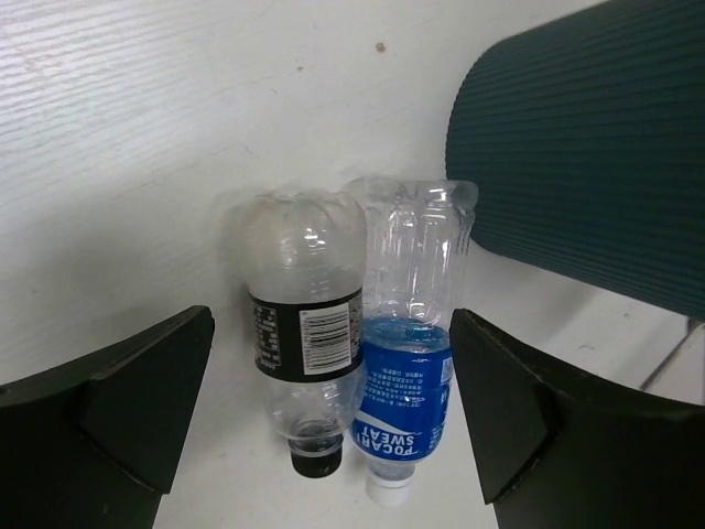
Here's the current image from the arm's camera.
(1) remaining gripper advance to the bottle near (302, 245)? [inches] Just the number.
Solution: 1.7
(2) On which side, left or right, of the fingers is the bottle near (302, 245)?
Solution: left
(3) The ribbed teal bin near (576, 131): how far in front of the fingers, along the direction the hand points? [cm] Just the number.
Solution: 10.1
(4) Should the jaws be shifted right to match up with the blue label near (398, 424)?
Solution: yes
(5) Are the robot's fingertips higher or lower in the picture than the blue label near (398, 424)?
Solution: higher
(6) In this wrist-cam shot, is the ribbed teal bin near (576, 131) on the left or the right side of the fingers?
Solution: right
